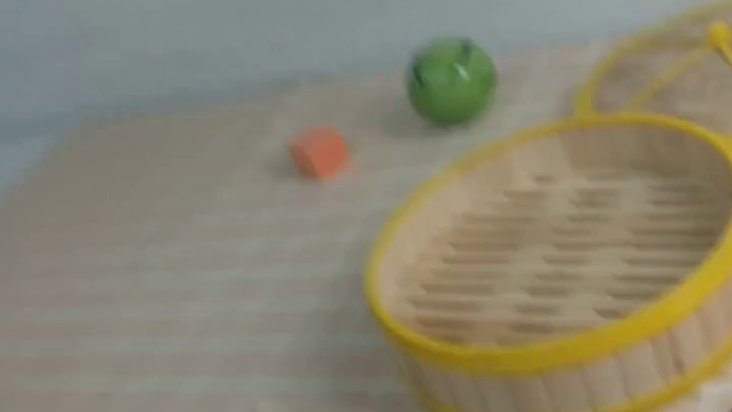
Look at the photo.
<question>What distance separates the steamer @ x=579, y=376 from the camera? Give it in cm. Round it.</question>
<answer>That's 45 centimetres.</answer>
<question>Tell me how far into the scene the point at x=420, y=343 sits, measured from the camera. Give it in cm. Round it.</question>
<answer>Close to 49 centimetres.</answer>
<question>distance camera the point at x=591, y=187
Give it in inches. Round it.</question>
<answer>About 24 inches.</answer>
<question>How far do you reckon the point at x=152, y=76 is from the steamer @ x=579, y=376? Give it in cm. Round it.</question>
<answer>Roughly 76 centimetres.</answer>
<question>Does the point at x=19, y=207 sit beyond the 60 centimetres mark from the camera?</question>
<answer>yep</answer>
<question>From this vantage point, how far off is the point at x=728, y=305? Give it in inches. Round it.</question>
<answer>The depth is 18 inches.</answer>
